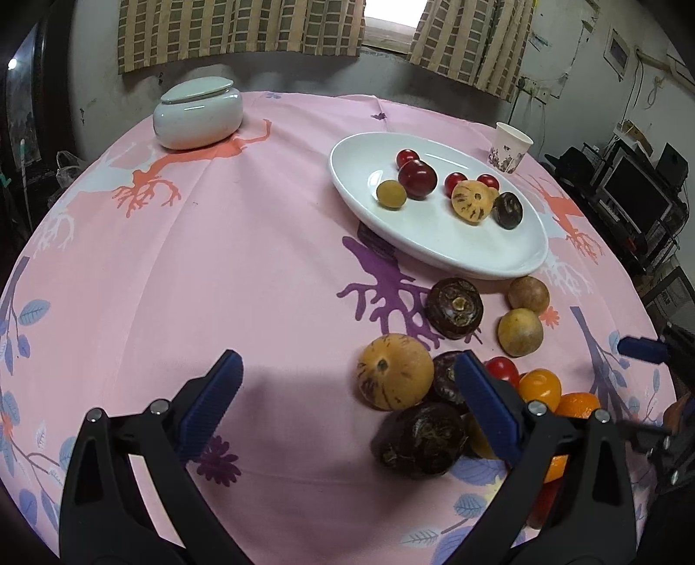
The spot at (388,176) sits 29.1 cm from the camera.
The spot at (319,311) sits 17.2 cm from the camera.
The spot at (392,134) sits 32.4 cm from the camera.
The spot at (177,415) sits 6.3 cm from the camera.
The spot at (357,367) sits 14.0 cm from the camera.
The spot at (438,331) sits 17.4 cm from the camera.
